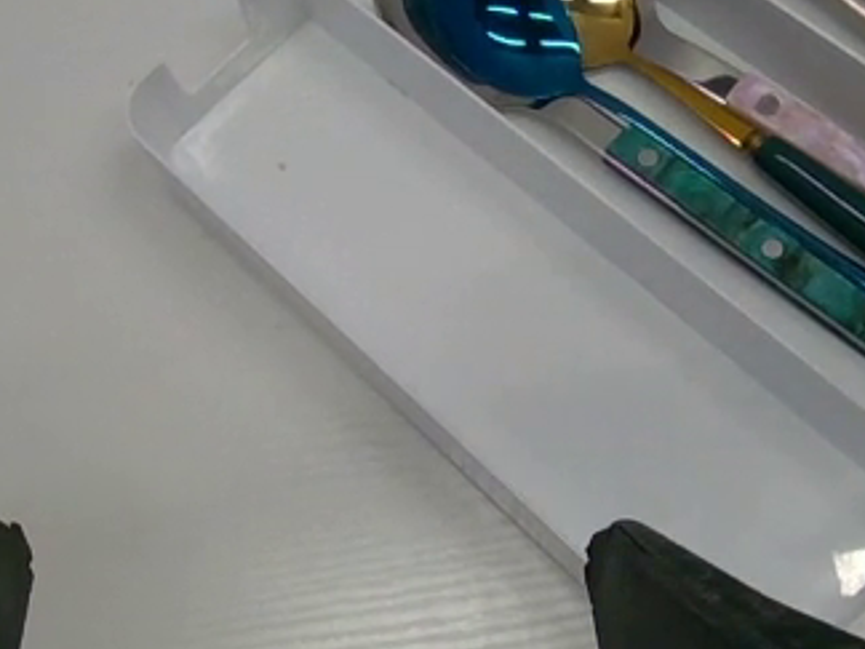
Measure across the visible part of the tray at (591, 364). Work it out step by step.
Actual size ~ 16.5 cm
Edge pixels: (435, 440), (834, 28)
Size in pixels = sqrt((834 - 435)**2 + (440 - 28)**2) = 574 px
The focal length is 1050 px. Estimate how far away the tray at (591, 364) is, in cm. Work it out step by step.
Depth = focal length * actual size / size in pixels = 1050 * 16.5 / 574 = 30.2 cm
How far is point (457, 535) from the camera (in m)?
0.30
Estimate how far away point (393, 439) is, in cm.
31.6
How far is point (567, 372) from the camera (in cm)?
31.1
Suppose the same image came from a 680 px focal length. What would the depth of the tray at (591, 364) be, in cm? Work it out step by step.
Depth = focal length * actual size / size in pixels = 680 * 16.5 / 574 = 19.5 cm
